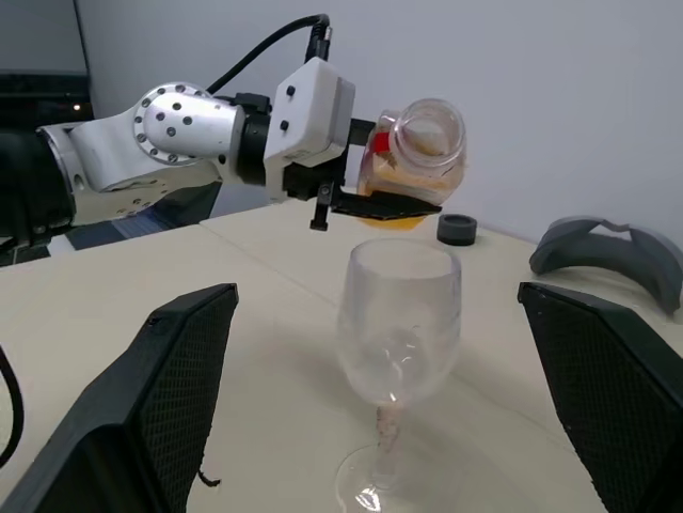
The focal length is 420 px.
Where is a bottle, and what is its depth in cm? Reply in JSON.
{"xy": [413, 157], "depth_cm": 23.1}
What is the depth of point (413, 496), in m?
0.27
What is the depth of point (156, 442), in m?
0.06
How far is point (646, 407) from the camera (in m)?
0.06
